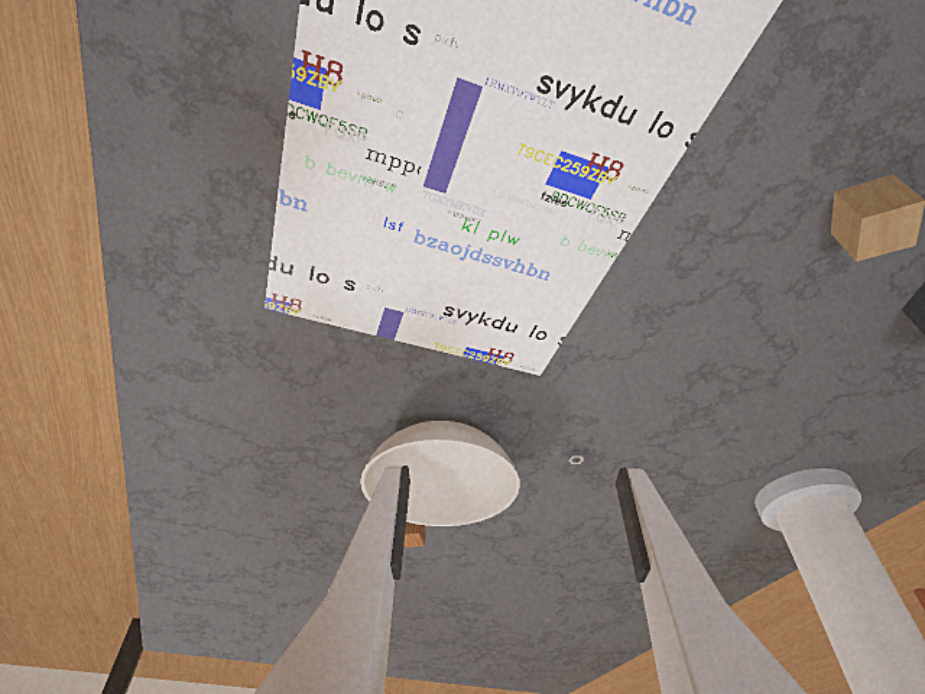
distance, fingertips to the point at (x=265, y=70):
24.4 centimetres
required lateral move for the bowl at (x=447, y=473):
left
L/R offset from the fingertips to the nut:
8.8 centimetres to the right
